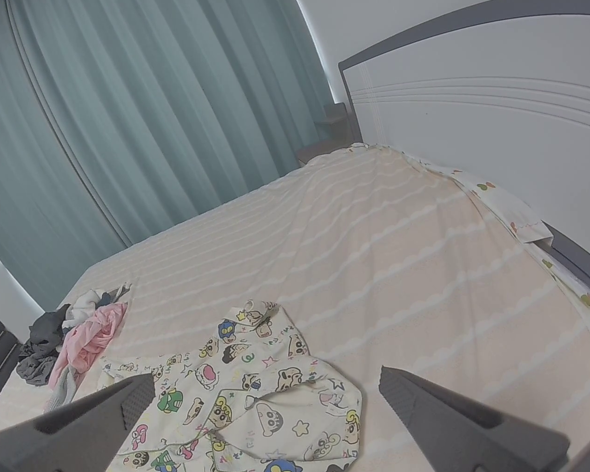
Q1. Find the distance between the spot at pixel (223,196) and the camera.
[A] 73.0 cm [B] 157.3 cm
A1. B

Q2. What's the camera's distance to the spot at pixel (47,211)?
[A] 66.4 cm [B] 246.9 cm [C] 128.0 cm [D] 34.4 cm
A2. C

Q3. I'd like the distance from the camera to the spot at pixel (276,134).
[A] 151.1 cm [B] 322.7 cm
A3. A

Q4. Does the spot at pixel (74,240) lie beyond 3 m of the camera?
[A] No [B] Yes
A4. A

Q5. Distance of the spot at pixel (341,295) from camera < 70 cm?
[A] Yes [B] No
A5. A

